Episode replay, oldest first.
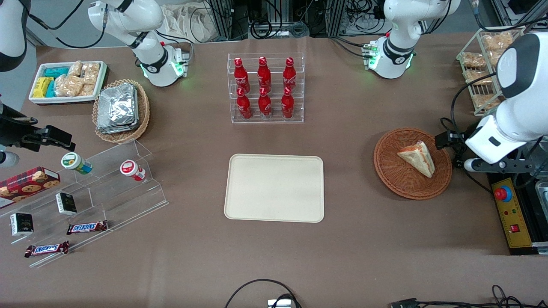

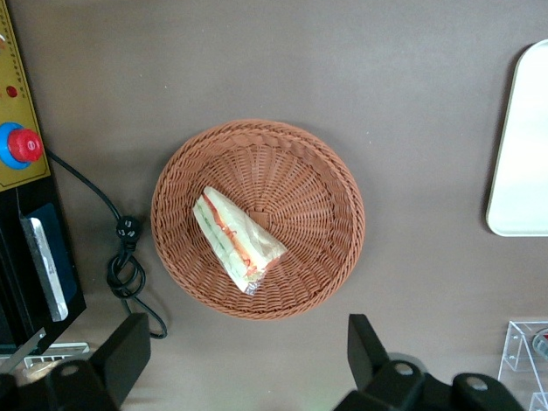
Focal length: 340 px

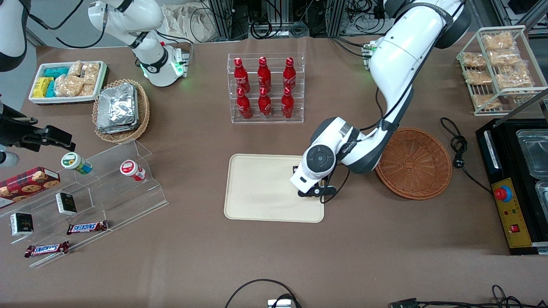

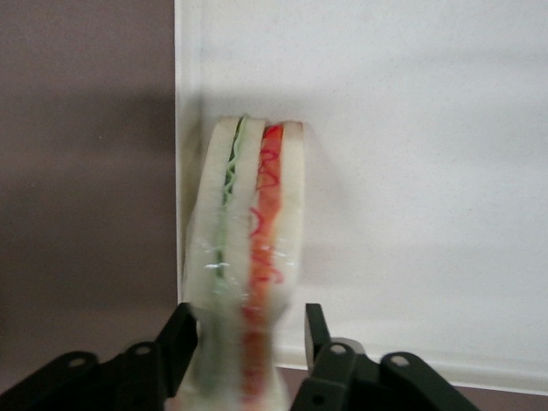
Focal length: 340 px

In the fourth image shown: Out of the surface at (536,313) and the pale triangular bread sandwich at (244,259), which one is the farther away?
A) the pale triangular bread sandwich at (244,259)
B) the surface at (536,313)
B)
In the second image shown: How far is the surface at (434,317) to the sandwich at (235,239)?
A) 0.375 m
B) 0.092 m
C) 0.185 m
A)
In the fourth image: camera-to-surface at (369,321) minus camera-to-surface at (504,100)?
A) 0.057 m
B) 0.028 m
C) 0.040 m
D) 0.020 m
A)
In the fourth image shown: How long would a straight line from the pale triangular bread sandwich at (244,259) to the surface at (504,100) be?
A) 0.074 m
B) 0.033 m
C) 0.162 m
C)
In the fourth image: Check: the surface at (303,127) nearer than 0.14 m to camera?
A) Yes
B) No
B)
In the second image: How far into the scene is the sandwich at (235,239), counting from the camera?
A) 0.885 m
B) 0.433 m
B)
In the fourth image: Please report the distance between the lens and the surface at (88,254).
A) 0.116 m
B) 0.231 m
B)
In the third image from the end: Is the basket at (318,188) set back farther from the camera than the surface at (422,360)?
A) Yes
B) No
B)
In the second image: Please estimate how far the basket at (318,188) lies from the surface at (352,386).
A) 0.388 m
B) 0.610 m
A)
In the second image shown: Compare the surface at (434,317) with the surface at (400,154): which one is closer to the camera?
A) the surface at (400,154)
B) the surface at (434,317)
A)
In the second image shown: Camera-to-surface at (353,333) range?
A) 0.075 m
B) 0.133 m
B)
